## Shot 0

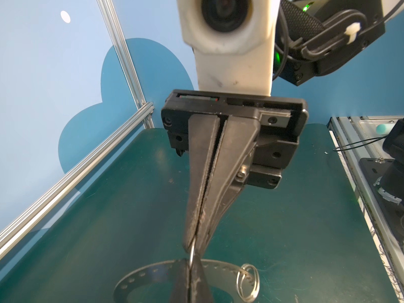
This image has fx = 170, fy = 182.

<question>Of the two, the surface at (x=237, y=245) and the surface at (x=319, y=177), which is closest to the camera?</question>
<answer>the surface at (x=237, y=245)</answer>
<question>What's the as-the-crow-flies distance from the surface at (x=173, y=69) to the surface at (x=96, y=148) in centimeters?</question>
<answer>roughly 35.9cm</answer>
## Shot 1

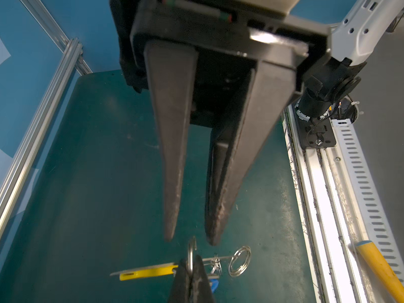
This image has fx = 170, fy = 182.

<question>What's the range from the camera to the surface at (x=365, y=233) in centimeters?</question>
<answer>roughly 33.7cm</answer>
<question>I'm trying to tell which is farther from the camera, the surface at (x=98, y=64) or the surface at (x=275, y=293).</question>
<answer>the surface at (x=98, y=64)</answer>
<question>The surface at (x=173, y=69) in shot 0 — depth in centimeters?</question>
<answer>roughly 61.0cm</answer>
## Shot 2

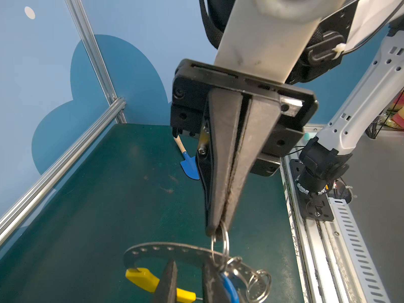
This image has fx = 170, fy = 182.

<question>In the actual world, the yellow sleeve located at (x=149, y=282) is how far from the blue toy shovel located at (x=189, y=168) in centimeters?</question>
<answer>roughly 45.8cm</answer>
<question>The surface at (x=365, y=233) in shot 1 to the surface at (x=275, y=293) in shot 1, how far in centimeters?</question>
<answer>roughly 20.2cm</answer>
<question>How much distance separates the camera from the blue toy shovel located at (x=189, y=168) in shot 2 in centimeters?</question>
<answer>roughly 55.5cm</answer>
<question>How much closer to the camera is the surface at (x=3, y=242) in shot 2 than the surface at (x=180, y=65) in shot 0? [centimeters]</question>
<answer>24.1cm</answer>
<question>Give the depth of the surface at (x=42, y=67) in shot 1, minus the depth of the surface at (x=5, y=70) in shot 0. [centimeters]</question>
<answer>15.0cm</answer>
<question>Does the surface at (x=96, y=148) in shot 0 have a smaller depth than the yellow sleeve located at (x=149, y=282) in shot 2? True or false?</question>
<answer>false</answer>
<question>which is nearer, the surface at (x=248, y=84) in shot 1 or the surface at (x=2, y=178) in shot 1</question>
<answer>the surface at (x=248, y=84) in shot 1</answer>
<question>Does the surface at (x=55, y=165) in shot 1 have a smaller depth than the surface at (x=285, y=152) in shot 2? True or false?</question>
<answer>false</answer>
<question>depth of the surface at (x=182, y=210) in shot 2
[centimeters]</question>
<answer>roughly 45.4cm</answer>
